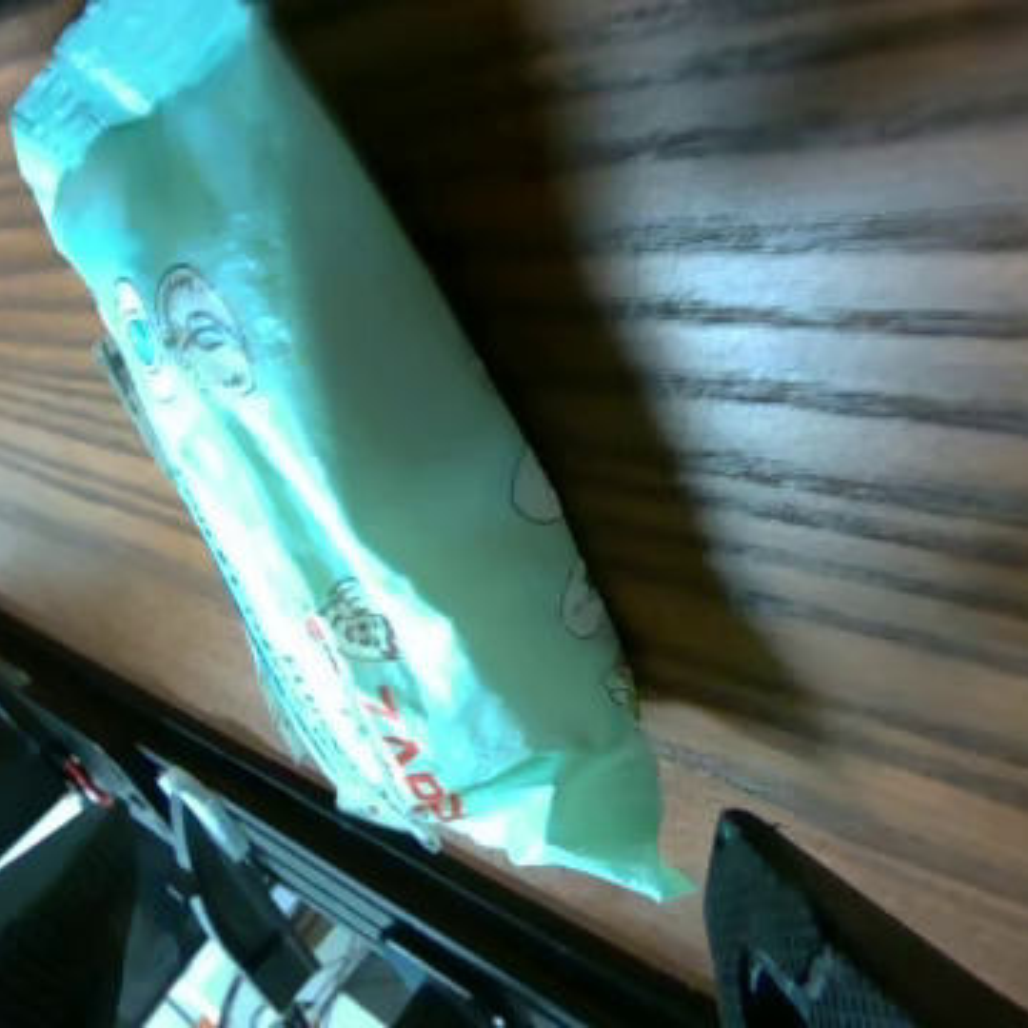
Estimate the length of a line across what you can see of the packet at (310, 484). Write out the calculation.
Physical span ≈ 3.9 cm
Endpoints: (206, 536), (498, 393)
Apparent span = √((498 − 206)² + (536 − 393)²) = 325 px
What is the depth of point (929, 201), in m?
0.069
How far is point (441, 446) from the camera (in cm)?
10.2
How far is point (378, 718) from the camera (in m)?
0.114
